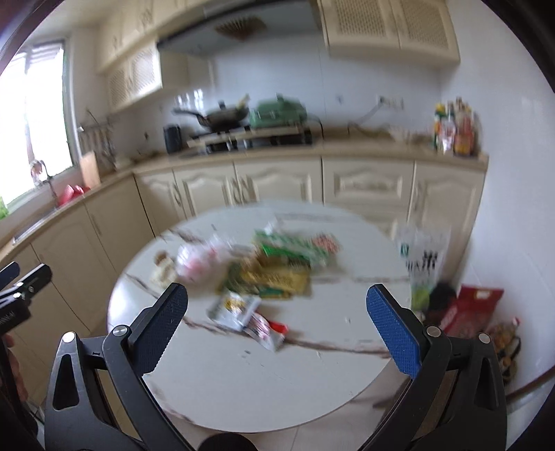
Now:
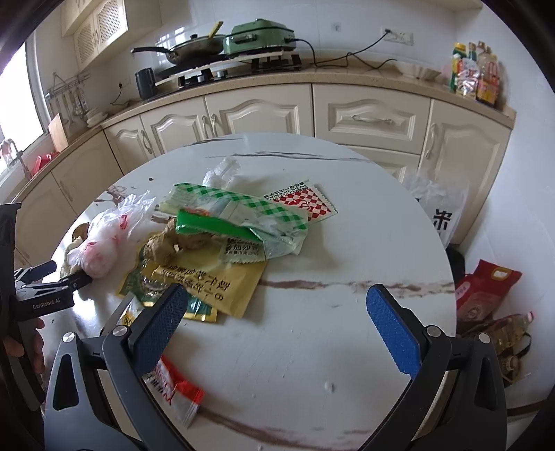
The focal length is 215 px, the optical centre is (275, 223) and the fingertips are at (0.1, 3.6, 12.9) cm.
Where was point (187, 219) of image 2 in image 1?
[271, 248]
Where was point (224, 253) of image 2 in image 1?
[287, 266]
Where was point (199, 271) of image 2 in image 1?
[275, 274]
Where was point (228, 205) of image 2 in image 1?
[288, 242]
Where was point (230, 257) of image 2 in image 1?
[291, 267]
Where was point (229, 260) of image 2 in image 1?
[290, 269]
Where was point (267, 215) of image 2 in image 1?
[307, 247]
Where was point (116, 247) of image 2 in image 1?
[211, 266]
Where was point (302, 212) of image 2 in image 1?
[324, 247]
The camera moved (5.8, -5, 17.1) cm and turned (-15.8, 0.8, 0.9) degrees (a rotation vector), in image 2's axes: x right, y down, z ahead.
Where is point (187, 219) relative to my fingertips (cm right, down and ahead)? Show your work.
Match in image 1: (271, 248)
Lens distortion: small
Corrected for the turn = (271, 248) rotated by (15.8, -0.8, -0.9) degrees = (268, 188)
Parallax in x = 268 - 187 = 81 px
Pixels from centre = 268 - 275 = -7 px
Depth = (focal length * move right - pixels from centre * move ahead) / parallax = (215 * 5.8 - (-7) * 17.1) / 81 = (1247 - (-119.7)) / 81 = 1366.7 / 81 = 16.9 cm
Right of the camera: about -7.4 cm
Down from the camera: about -0.3 cm
Offset = (right, down, depth) - fingertips = (-7.4, -0.3, 16.9) - (0.1, 3.6, 12.9) = (-7.5, -3.9, 4.0) cm
Between the fingers? no
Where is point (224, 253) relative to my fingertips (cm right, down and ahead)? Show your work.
Match in image 1: (287, 266)
Lens distortion: small
Corrected for the turn = (287, 266) rotated by (15.8, -0.8, -0.9) degrees = (284, 206)
Parallax in x = 284 - 224 = 60 px
Pixels from centre = 284 - 275 = 9 px
Depth = (focal length * move right - pixels from centre * move ahead) / parallax = (215 * 5.8 - 9 * 17.1) / 60 = (1247 - 153.9) / 60 = 1093.1 / 60 = 18.2 cm
Right of the camera: about -4.5 cm
Down from the camera: about 2.7 cm
Offset = (right, down, depth) - fingertips = (-4.5, 2.7, 18.2) - (0.1, 3.6, 12.9) = (-4.6, -0.9, 5.3) cm
Between the fingers? no
